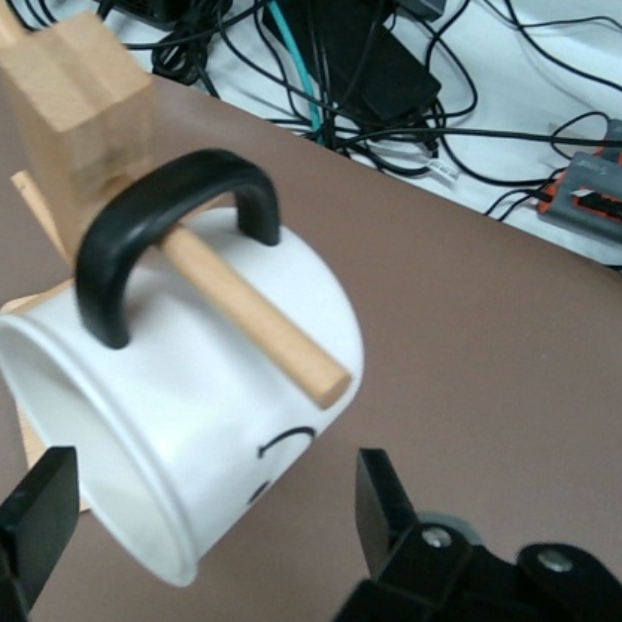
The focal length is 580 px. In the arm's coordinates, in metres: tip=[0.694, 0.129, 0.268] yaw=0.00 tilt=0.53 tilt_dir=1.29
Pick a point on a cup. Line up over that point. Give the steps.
Cup: pixel (220, 399)
Spot straight below the gripper: (216, 488)
Error right in the image: about -0.001 m
Error up in the image: about 0.020 m
Image right, in the arm's axes = (cos(yaw), sin(yaw)) = (cos(0.00), sin(0.00)) = (1.000, 0.000)
Image up, in the arm's axes = (-sin(yaw), cos(yaw)) = (0.000, 1.000)
Move = error right * image right + error up * image up = -0.001 * (1.000, 0.000) + 0.020 * (0.000, 1.000) = (-0.001, 0.020) m
Goal = tip + move = (0.694, 0.129) + (-0.001, 0.020) = (0.693, 0.149) m
Length of the move = sqrt((-0.001)^2 + 0.020^2) = 0.02002 m
Already lined up (within 0.02 m)? 0.02002 >= 0.02, so no
